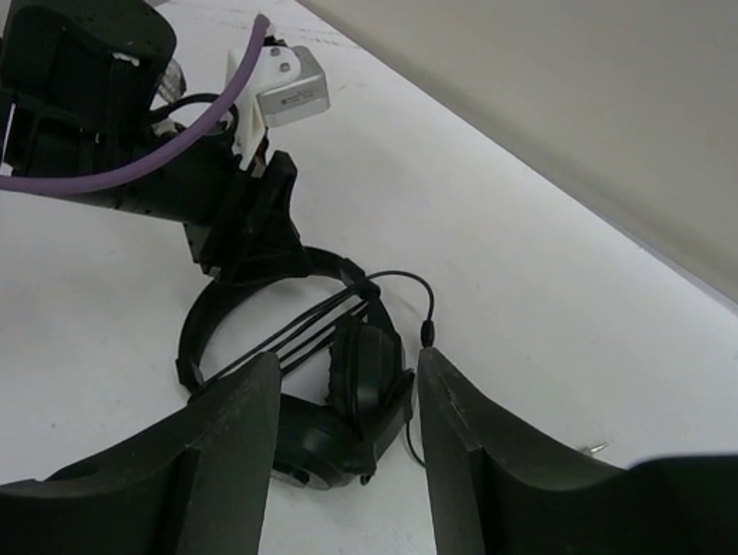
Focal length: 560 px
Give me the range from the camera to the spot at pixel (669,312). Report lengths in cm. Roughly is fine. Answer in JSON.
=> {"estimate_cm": 47}
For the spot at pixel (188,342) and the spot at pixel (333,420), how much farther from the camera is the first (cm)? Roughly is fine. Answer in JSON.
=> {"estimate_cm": 8}
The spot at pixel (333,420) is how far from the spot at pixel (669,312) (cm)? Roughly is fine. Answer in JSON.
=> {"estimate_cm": 30}
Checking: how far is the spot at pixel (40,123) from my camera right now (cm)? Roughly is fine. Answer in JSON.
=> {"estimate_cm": 28}
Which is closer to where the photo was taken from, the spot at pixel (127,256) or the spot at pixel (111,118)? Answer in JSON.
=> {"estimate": "spot at pixel (111,118)"}
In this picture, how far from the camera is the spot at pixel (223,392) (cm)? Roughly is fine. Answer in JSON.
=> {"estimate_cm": 11}
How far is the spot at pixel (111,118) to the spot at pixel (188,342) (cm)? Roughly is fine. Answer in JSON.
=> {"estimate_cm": 19}
